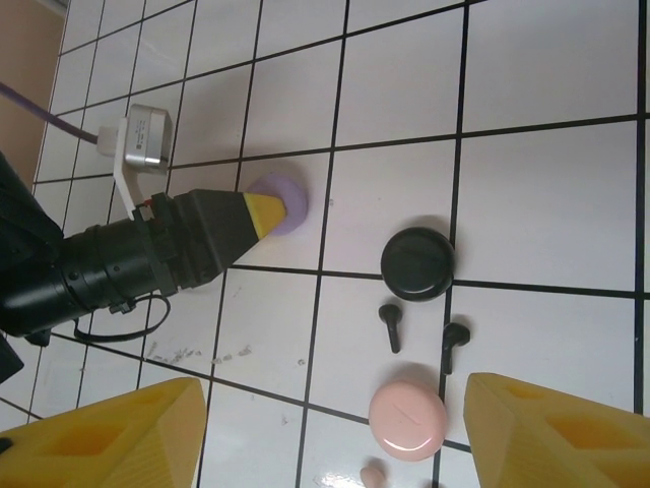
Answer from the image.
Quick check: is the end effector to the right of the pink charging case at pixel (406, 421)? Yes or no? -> No
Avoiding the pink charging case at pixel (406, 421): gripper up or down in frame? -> up
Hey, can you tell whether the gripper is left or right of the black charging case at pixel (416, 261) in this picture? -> left
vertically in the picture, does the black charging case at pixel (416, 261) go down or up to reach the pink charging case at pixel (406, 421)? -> down
